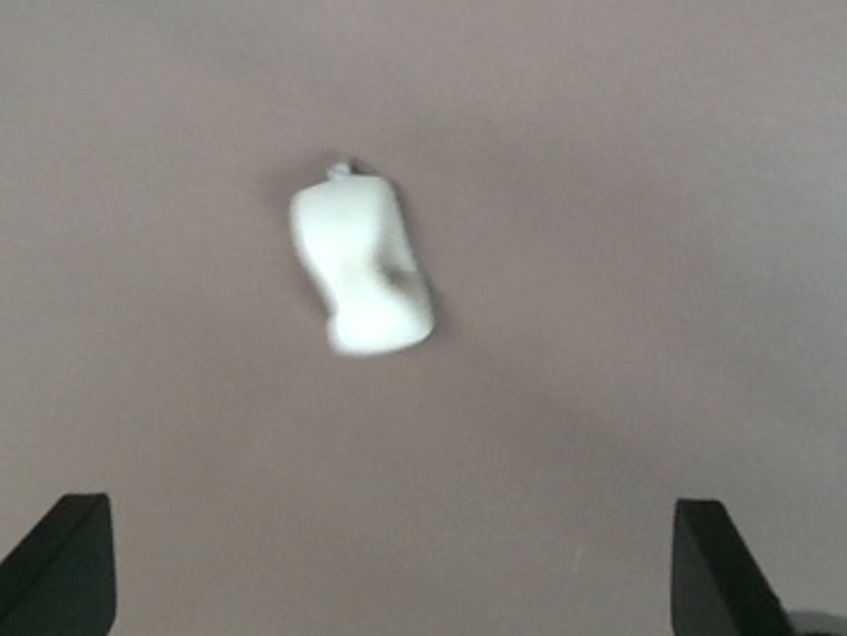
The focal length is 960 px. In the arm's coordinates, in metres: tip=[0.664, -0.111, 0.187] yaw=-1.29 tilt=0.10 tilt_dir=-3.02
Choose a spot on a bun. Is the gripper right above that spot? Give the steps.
Bun: at (357, 261)
Where the gripper would land: (432, 264)
Error right in the image ≈ -0.026 m
Error up in the image ≈ 0.007 m
Image right, in the arm's axes = (cos(yaw), sin(yaw)) = (cos(-1.29), sin(-1.29)) = (0.277, -0.961)
Image up, in the arm's axes = (-sin(yaw), cos(yaw)) = (0.961, 0.277)
Move = error right × image right + error up × image up = -0.026 × (0.277, -0.961) + 0.007 × (0.961, 0.277) = (0.000, 0.027) m
New position = tip + move = (0.664, -0.111) + (0.000, 0.027) = (0.664, -0.084) m
Length of the move = √(0.000² + 0.027²) = 0.027 m
Lined up (within 0.02 m)? 0.027 ≥ 0.02, so no
